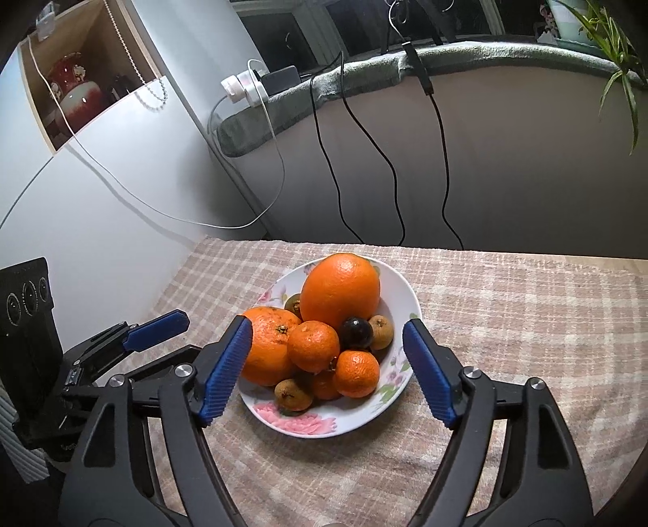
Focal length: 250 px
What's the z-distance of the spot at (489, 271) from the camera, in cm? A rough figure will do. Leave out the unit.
21
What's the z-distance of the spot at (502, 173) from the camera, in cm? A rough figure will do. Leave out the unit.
26
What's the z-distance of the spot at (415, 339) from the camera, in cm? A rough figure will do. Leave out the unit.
10
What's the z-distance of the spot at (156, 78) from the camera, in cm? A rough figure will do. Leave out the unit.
36
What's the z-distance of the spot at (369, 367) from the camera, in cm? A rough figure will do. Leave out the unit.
16
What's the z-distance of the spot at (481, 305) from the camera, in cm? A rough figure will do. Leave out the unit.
19
